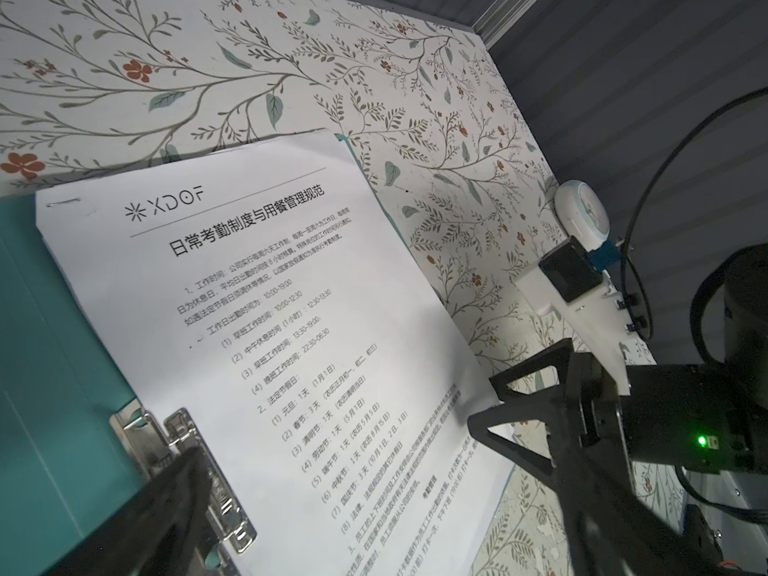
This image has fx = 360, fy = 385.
For the fingers to line up with the page near (265, 311), the hand should shift 6.9 centimeters left.
From the lens, the page near (265, 311) is about 22.2 centimeters away.
